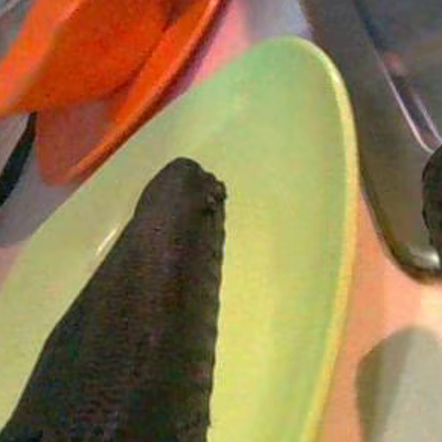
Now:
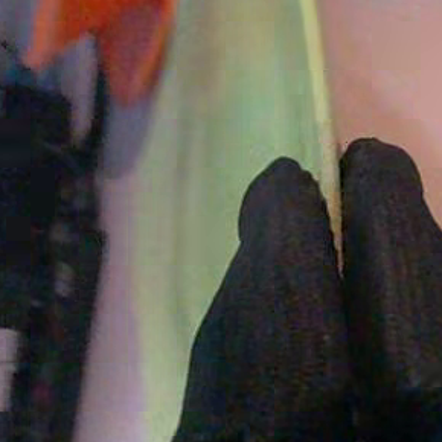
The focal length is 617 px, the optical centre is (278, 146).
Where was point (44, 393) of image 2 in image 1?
out of view
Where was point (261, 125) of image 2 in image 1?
hidden
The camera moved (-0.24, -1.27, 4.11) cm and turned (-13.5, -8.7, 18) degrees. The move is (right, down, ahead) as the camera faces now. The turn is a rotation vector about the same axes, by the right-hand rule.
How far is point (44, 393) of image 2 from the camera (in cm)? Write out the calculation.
Match in image 1: out of view, so can't triangulate
Depth ≈ 45.1 cm
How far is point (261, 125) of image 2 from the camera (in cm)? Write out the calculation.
Match in image 1: hidden, so can't triangulate
Depth ≈ 16.9 cm
